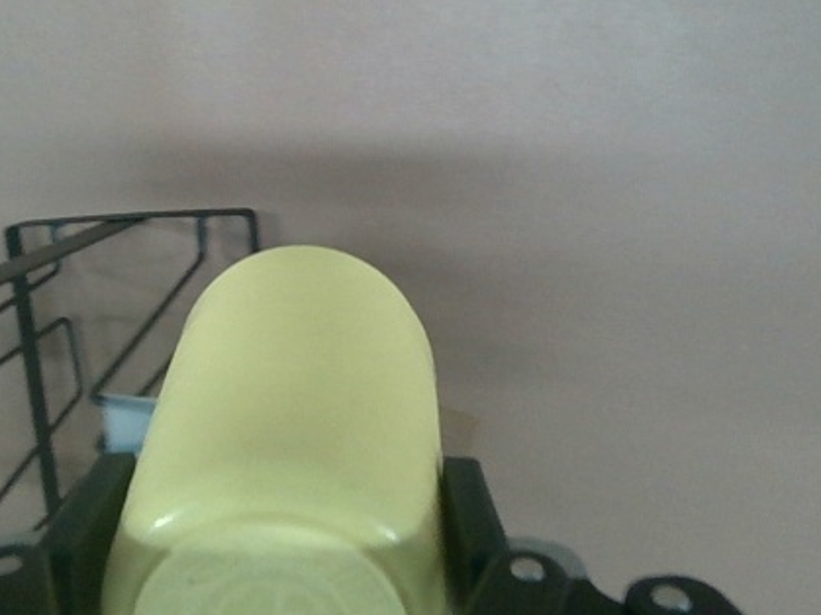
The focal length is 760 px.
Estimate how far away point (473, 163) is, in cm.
36.4
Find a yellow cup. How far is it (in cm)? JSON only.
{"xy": [275, 557], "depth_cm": 11.6}
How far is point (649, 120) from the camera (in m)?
0.35
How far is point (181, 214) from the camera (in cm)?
38.3
